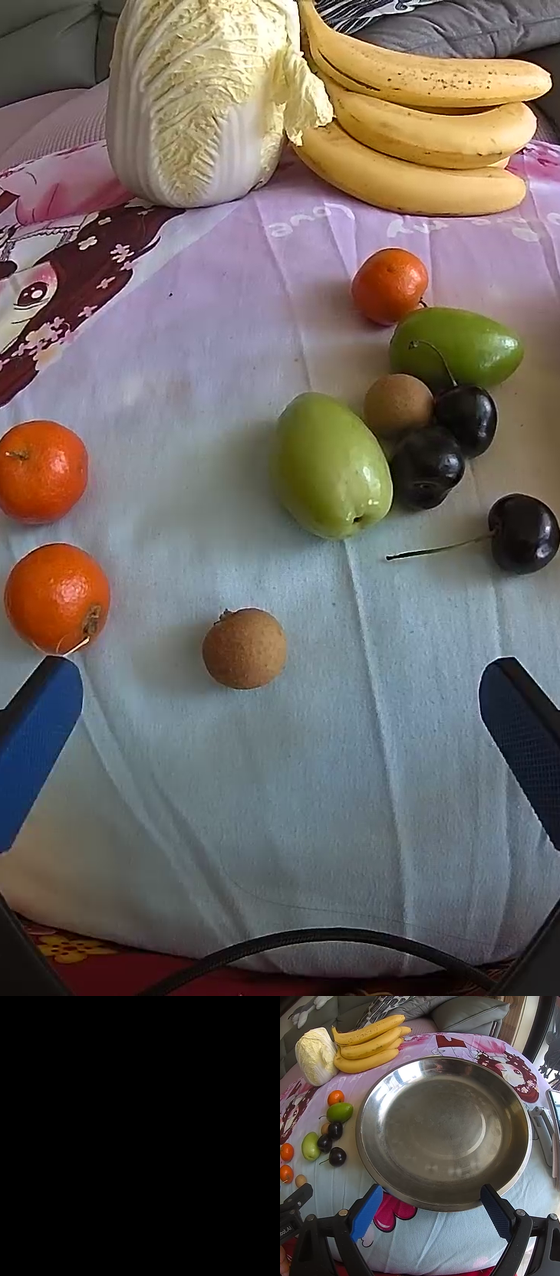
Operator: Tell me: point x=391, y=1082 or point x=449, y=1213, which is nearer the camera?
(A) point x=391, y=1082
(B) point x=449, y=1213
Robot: B
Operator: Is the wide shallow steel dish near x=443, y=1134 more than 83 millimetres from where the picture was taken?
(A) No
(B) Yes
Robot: B
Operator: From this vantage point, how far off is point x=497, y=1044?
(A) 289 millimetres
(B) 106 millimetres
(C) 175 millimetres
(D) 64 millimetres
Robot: A
